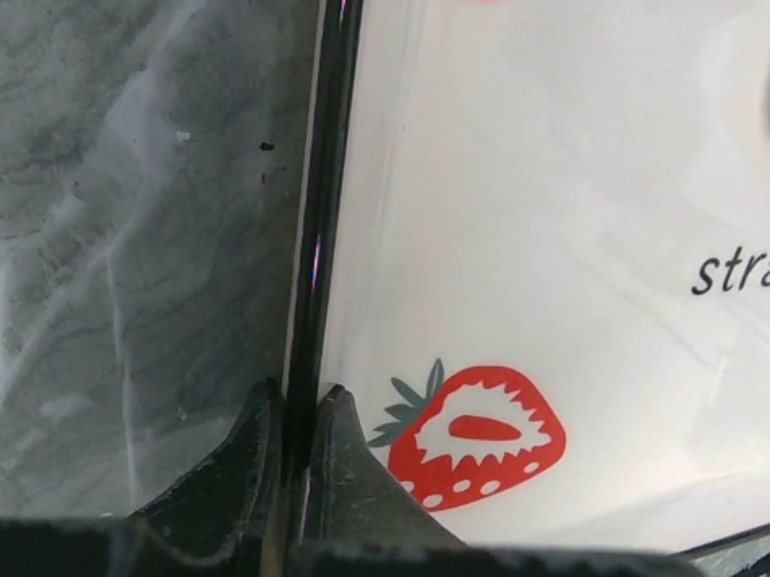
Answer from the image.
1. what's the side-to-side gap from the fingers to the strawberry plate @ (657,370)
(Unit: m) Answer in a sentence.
Taken left-right from the claw, the strawberry plate @ (657,370) is located 0.098 meters right.
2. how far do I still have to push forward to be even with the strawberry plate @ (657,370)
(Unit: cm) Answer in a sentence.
The approach depth from the fingertips to the strawberry plate @ (657,370) is about 3.7 centimeters.
